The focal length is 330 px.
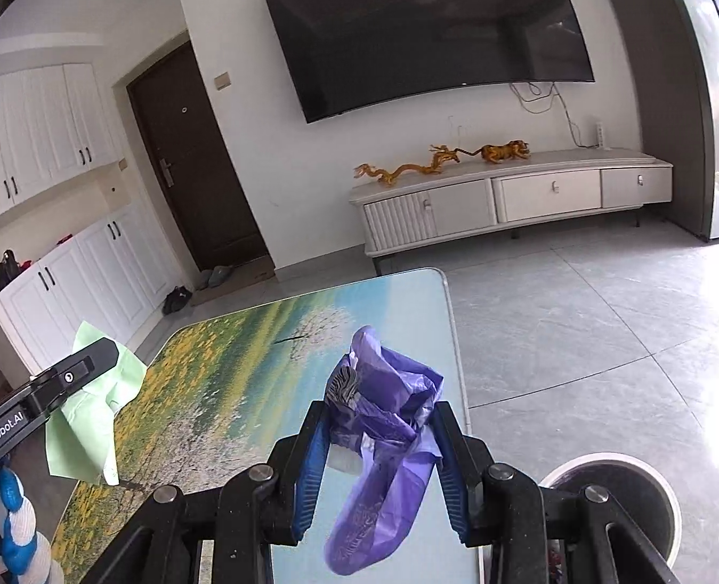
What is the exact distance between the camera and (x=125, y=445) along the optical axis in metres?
0.37

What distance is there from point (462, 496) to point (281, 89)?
5.889 feet

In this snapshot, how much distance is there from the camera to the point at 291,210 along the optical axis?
1.75 m

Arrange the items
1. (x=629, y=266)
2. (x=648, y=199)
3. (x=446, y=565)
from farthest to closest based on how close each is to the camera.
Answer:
(x=648, y=199)
(x=629, y=266)
(x=446, y=565)

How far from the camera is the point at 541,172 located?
1271 mm

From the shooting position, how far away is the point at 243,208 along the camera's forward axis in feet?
7.75

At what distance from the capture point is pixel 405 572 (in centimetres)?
16.0

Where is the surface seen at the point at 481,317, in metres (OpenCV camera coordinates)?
(0.425, 0.086, 1.094)

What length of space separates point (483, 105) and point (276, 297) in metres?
1.52

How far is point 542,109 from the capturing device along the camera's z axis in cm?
135.4

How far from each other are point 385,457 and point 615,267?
1479 mm

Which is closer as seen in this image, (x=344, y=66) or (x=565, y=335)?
(x=565, y=335)

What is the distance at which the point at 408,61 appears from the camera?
1.27 m

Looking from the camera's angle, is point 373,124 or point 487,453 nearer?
point 487,453

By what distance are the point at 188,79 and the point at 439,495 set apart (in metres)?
2.83

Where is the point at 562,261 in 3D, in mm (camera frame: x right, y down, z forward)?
(885, -155, 1243)

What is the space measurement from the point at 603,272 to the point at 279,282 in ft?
5.70

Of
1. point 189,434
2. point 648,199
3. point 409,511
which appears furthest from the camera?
point 648,199

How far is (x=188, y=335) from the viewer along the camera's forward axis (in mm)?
612

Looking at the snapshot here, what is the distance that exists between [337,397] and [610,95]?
2.20 metres

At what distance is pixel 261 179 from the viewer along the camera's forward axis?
5.500 feet

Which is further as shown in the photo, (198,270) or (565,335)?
(198,270)

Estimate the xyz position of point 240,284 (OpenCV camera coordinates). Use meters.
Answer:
(-0.839, -0.063, 2.206)
